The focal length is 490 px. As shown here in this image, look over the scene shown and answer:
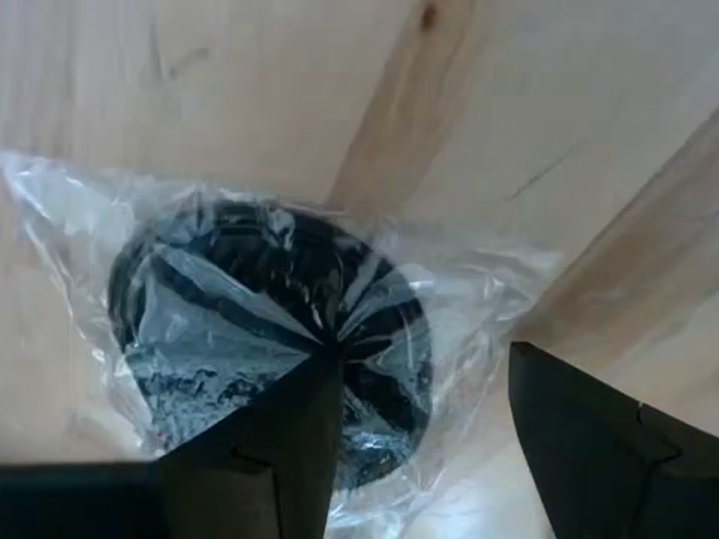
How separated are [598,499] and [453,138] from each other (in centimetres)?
6.0

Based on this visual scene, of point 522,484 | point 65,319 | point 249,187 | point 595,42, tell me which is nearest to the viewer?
point 595,42

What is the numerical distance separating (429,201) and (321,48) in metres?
0.033

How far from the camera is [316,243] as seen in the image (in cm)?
9.5

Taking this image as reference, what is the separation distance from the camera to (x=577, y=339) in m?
0.110

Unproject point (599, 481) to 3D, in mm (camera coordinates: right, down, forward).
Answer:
(34, 30, 67)

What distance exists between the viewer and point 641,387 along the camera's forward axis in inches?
4.65

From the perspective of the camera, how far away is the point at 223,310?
0.340ft

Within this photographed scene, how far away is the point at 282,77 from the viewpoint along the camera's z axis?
3.15 inches

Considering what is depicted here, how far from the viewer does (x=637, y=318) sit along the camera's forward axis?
0.103m

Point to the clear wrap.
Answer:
(388, 448)

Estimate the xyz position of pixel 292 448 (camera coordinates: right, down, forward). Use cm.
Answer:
(-0.9, 2.5, 6.7)

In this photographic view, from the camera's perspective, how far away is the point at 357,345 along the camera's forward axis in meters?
0.106

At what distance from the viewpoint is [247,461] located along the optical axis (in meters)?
0.059

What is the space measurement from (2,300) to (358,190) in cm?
10.8

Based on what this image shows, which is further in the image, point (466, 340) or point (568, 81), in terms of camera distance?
point (466, 340)

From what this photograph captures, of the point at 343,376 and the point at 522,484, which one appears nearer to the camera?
the point at 343,376

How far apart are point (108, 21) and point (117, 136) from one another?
2.1 centimetres
